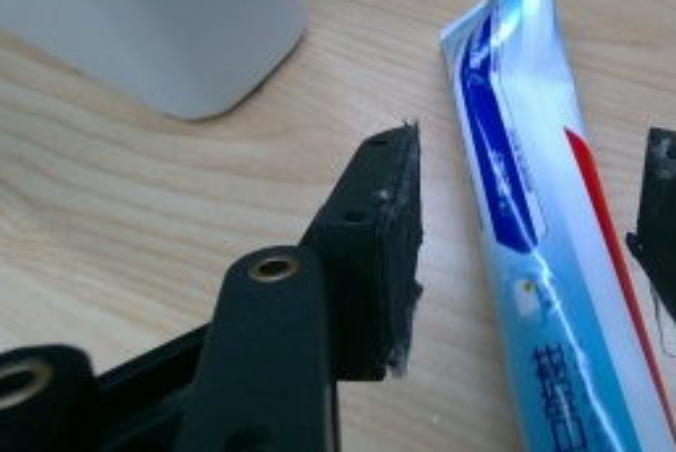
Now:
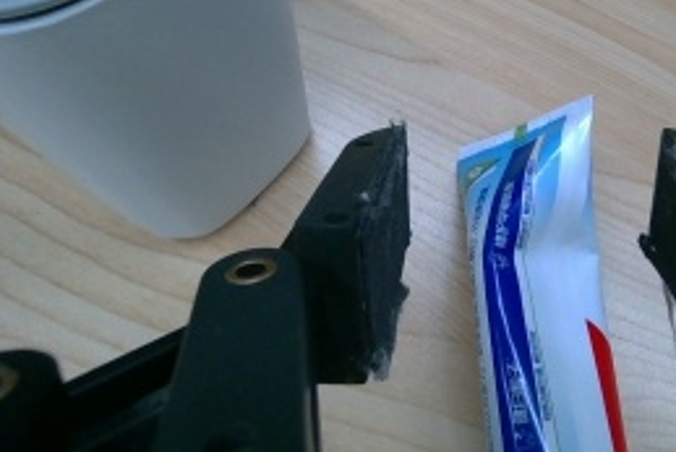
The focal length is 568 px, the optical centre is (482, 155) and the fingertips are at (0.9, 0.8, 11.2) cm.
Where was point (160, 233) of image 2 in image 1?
[177, 113]
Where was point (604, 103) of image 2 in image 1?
out of view
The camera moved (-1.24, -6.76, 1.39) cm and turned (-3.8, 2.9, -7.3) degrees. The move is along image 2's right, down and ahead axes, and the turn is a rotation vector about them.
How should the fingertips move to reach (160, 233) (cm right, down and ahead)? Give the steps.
Match in image 1: (177, 113)
Lens distortion: small
Without the rotation = (177, 113) rotated by (3.8, -2.9, 7.3) degrees = (146, 31)
Parallax in y = 31 - 233 = -202 px
Pixels from centre = 31 - 155 = -124 px
Depth = (focal length × move down - pixels from centre × move ahead) / parallax = (568 × (-6.76) - (-124) × 1.39) / (-202) = (-3839.68 - (-172.36)) / (-202) = -3667.32 / (-202) = 18.2 cm
Right of the camera = (x - centre x) × depth / focal length = (160 - 482) × 18.2 / 568 = -10.3 cm
Down from the camera = (y - centre y) × depth / focal length = (233 - 155) × 18.2 / 568 = 2.5 cm
From the fingertips = (right, down, depth) - fingertips = (-10.3, 2.5, 18.2) - (0.9, 0.8, 11.2) = (-11.2, 1.7, 7.0) cm
If I closed now, would that point be between the fingertips? no
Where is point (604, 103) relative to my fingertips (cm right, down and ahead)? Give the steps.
Match in image 1: out of view, so can't triangulate
Estimated depth ≈ 24.2 cm
Right of the camera = (x - centre x) × depth / focal length = (604 - 482) × 24.2 / 568 = 5.2 cm
Down from the camera = (y - centre y) × depth / focal length = (103 - 155) × 24.2 / 568 = -2.2 cm
From the fingertips = (right, down, depth) - fingertips = (5.2, -2.2, 24.2) - (0.9, 0.8, 11.2) = (4.3, -3.0, 13.0) cm
If I closed now, would that point be between the fingertips? no
